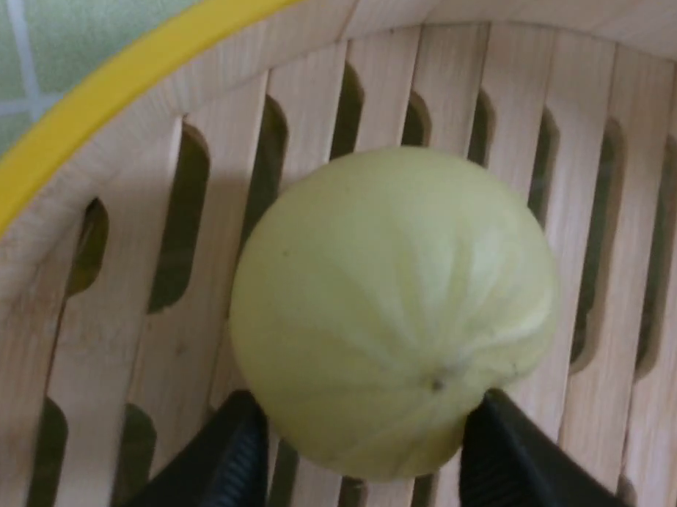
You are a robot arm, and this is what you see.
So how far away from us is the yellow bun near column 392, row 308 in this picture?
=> 9.9 centimeters
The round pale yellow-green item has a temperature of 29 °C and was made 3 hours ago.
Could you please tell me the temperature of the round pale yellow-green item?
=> It is 29 °C.
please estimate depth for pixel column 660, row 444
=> 15.4 centimeters
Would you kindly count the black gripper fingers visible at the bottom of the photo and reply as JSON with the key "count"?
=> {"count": 2}
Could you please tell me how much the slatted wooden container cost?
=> Sorry, the photo can't show that.
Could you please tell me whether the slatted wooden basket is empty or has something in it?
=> The basket has something in it.
